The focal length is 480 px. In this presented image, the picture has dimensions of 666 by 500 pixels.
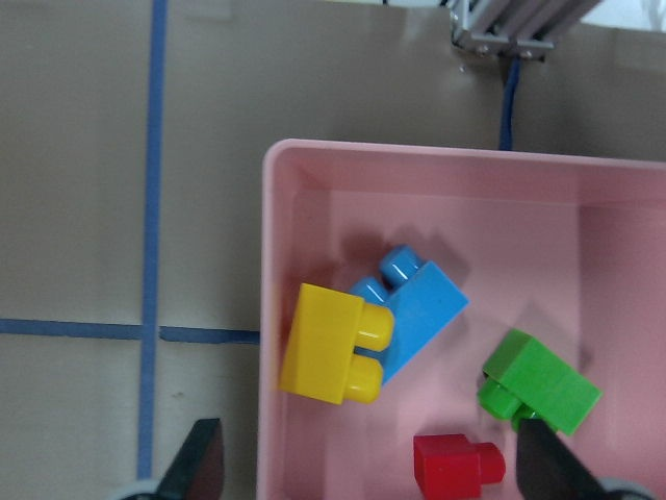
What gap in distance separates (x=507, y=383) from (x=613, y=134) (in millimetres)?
201

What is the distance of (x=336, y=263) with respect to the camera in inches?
13.41

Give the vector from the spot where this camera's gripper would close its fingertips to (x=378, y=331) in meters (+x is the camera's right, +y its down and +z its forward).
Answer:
(0.012, -0.011, 0.122)

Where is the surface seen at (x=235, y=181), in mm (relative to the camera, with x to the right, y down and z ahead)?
(-70, -49, 340)

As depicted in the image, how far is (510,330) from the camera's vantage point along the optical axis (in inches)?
13.59

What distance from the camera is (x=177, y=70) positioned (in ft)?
1.10

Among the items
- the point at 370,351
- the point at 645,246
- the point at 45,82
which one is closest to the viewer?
the point at 370,351

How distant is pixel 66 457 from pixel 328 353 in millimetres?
210

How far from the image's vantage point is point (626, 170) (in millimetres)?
251

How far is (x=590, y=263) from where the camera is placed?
13.90 inches

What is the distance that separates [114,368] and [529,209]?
0.31m

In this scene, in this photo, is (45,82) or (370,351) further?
(45,82)

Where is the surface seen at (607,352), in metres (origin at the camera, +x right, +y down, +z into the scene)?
(0.200, 0.074, 0.355)

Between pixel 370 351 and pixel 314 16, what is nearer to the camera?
pixel 370 351

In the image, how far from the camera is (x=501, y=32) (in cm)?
31.6

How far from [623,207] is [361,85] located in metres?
0.21

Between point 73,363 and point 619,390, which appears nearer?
point 73,363

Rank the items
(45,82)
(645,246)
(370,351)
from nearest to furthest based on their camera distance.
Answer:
1. (370,351)
2. (45,82)
3. (645,246)

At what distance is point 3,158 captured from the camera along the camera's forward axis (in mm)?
330

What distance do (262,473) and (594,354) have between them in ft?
0.84

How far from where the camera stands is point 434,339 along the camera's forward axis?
0.35m

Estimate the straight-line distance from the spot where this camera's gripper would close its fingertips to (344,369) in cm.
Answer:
11.8

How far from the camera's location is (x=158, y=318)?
337mm

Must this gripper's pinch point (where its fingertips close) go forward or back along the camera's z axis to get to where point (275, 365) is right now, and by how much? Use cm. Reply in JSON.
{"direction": "forward", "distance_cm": 10.0}

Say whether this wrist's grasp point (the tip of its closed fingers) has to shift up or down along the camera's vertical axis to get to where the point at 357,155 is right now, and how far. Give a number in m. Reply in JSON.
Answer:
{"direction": "up", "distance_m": 0.107}

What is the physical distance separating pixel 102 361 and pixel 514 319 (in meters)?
0.29

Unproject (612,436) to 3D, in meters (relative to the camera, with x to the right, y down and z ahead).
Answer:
(0.205, 0.137, 0.356)
